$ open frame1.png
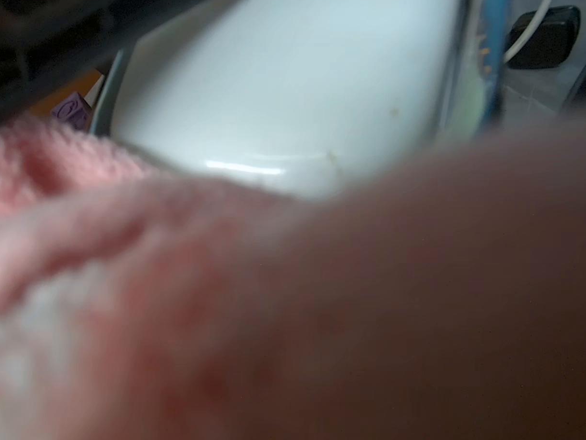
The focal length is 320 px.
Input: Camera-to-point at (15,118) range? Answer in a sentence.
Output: The camera is separated from the point at (15,118) by 0.057m.
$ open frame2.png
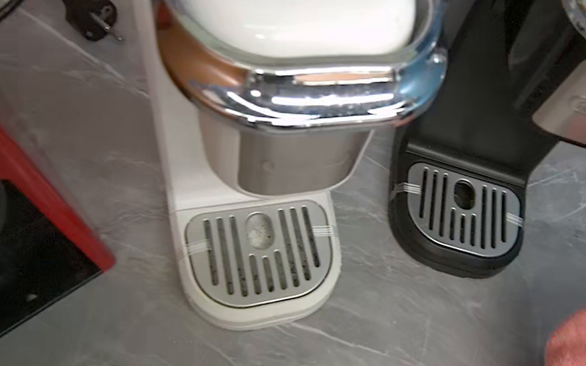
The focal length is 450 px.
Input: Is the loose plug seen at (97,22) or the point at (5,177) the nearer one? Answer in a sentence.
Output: From the camera's viewpoint, the closer of the loose plug seen at (97,22) and the point at (5,177) is the point at (5,177).
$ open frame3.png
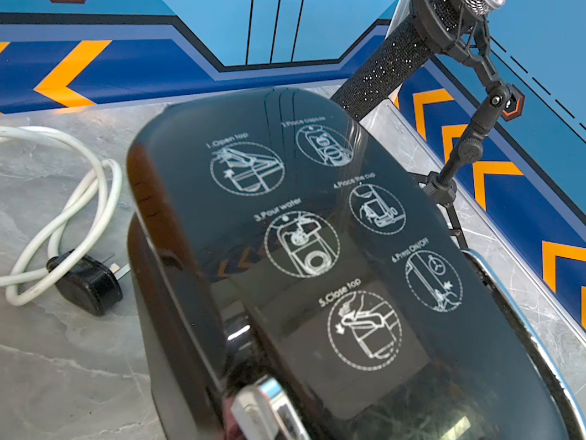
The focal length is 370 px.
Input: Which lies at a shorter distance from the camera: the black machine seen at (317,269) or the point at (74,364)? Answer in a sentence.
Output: The nearer to the camera, of the black machine seen at (317,269) and the point at (74,364), is the black machine seen at (317,269).
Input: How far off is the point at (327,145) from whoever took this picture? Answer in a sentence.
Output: The picture puts the point at (327,145) at a depth of 0.158m.
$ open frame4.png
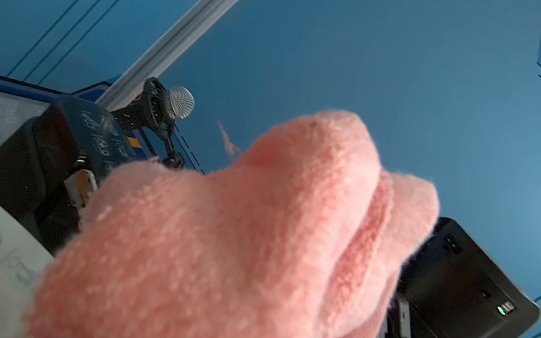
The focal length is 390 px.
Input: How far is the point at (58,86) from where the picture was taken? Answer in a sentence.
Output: The z-distance from the camera to the point at (58,86) is 0.762m.
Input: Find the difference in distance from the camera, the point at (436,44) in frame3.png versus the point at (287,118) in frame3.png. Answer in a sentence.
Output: Compared with the point at (287,118) in frame3.png, the point at (436,44) in frame3.png is farther from the lens by 0.136m.
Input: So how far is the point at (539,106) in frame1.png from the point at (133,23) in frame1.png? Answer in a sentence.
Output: The point at (539,106) in frame1.png and the point at (133,23) in frame1.png are 0.372m apart.
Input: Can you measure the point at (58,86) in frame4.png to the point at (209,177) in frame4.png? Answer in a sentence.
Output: Taking depth into account, the point at (58,86) in frame4.png and the point at (209,177) in frame4.png are 0.826m apart.
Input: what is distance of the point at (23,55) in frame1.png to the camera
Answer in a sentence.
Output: The z-distance from the camera to the point at (23,55) in frame1.png is 0.053m.
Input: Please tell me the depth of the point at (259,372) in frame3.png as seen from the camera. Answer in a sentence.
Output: The point at (259,372) in frame3.png is at a depth of 0.102m.
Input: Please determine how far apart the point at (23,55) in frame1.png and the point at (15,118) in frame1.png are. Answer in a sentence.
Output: Measured in 3D, the distance from the point at (23,55) in frame1.png to the point at (15,118) in frame1.png is 0.012m.
